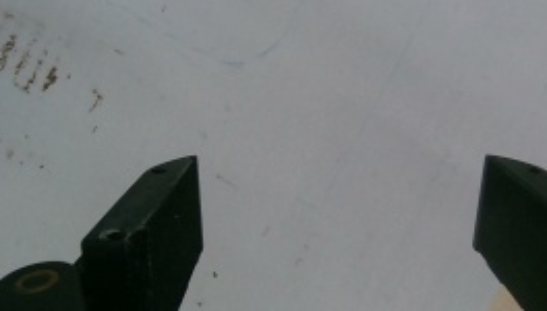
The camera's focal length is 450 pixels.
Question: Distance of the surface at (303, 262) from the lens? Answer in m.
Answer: Roughly 0.28 m

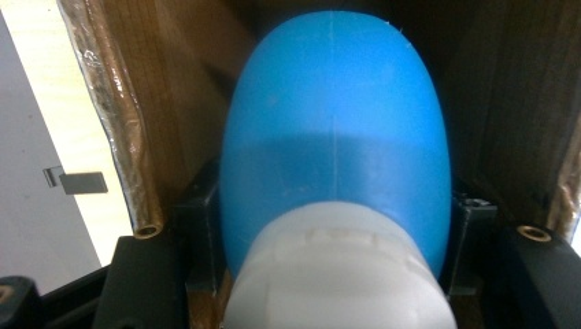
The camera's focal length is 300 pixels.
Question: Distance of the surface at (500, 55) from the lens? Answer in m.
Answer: Roughly 0.08 m

